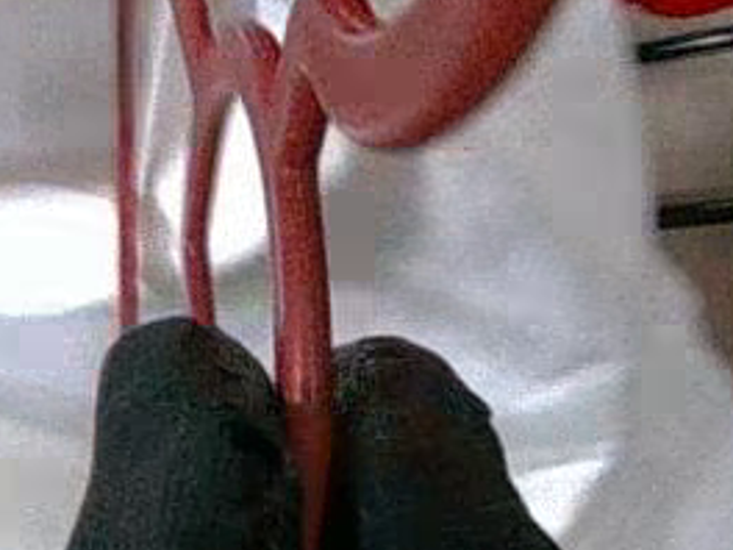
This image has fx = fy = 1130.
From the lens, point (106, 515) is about 67 mm away.
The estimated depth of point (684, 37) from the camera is 867 mm.
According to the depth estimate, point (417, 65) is 61 mm from the camera.
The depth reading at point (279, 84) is 86 mm.
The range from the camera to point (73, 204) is 198 mm.
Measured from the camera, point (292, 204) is 87 mm away.
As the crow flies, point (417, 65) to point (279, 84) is 26 mm.
